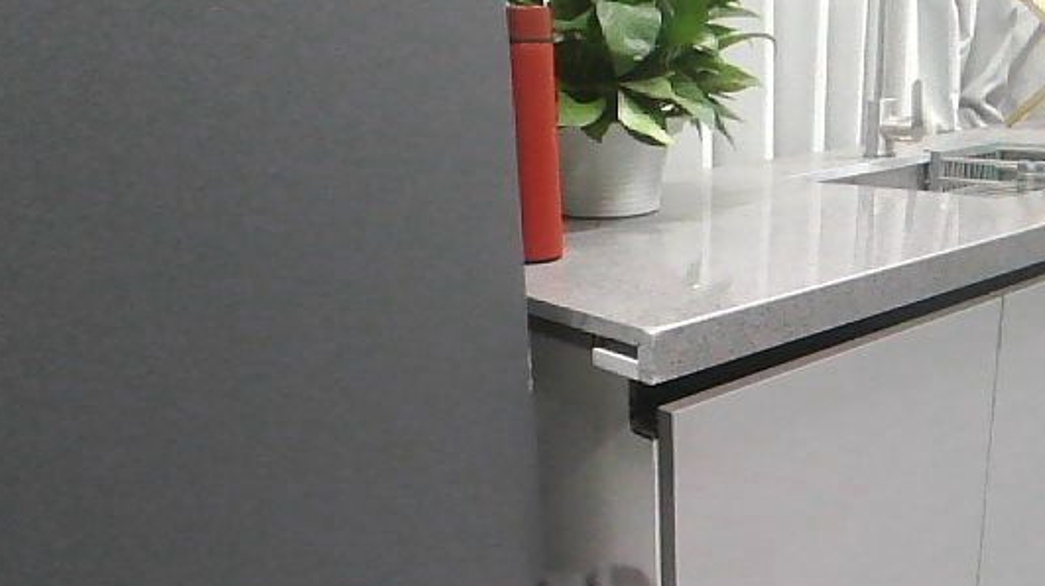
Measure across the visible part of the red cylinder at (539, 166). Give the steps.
Real span ≈ 24.9 cm
Opposite edges: (529, 7), (545, 260)
Span in pixels = √((545 - 529)² + (260 - 7)²) = 254 px
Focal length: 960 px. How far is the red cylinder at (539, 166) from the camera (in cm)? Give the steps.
Depth = focal length · real span / span in pixels = 960 · 24.9 / 254 = 94.1 cm
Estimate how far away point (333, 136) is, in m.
0.503
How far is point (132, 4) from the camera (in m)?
0.434
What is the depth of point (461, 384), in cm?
60.0
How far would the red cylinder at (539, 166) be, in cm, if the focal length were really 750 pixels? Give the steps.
Depth = focal length · real span / span in pixels = 750 · 24.9 / 254 = 73.5 cm
